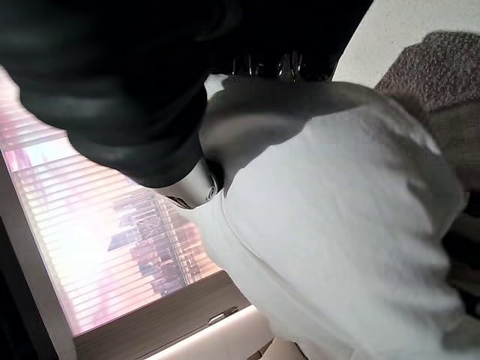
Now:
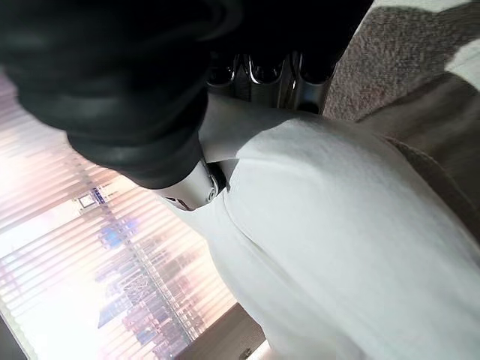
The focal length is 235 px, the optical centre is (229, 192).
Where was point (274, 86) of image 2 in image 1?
moved
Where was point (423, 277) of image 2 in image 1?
out of view
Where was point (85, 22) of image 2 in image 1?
on the gripper
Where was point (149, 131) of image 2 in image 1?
on the gripper
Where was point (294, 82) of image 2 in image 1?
moved
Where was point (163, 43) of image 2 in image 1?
on the gripper
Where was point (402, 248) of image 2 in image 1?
out of view
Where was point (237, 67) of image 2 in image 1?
moved
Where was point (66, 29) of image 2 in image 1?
on the gripper
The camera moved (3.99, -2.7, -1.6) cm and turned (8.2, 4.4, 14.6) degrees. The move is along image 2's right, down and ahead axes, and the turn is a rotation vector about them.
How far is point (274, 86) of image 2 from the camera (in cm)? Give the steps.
Same point in image 1: it moved, so can't triangulate
Estimated depth ≈ 9.2 cm
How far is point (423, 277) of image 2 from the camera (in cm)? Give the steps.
Same point in image 1: out of view, so can't triangulate
Estimated depth ≈ 7.8 cm
